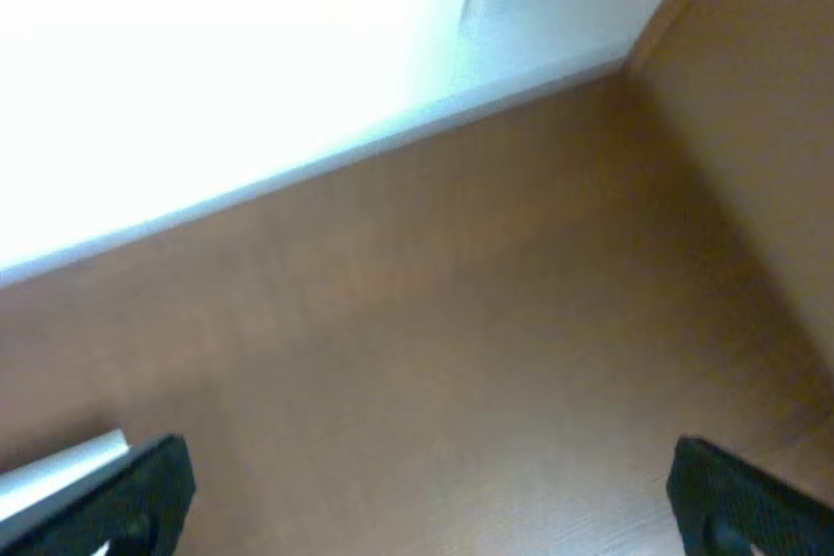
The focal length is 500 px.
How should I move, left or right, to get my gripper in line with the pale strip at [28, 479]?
left

